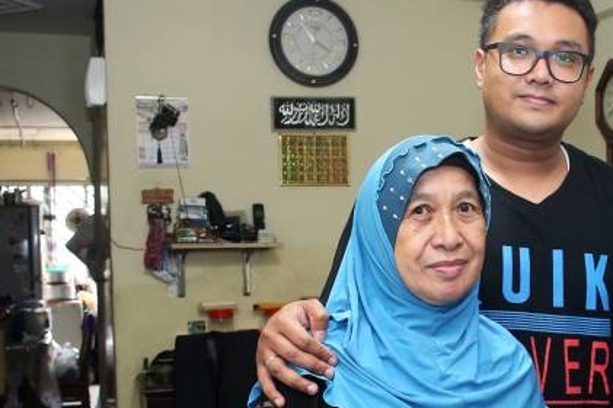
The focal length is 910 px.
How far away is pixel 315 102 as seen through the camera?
14.9 feet

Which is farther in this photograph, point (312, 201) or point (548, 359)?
point (312, 201)

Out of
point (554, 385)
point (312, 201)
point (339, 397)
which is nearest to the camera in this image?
point (339, 397)

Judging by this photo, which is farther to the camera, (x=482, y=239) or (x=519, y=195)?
(x=519, y=195)

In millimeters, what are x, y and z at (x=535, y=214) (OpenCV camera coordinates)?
(386, 17, 1509)

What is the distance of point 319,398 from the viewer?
1.23 metres

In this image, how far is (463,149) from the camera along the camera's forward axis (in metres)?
1.27

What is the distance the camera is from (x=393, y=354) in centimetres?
124

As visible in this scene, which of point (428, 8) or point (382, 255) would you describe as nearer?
point (382, 255)

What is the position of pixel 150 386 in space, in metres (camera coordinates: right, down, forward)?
(-0.67, 0.81, 4.14)

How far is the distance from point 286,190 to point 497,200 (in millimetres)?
3057

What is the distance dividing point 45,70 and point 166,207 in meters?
1.67

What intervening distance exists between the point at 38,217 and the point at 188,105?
14.7ft

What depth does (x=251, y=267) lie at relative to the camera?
4.52m

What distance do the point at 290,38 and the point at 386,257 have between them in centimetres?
342

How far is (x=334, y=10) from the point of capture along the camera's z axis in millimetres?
4587

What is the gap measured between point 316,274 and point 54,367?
14.4ft

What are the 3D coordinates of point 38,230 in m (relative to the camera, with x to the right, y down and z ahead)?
(-2.30, 0.26, 8.58)

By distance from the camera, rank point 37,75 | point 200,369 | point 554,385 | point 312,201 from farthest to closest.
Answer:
point 37,75
point 312,201
point 200,369
point 554,385

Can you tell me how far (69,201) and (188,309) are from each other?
7794 millimetres

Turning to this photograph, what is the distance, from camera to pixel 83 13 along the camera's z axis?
5.22 metres

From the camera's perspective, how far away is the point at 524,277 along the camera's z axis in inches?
57.9

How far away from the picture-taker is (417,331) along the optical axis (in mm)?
1258
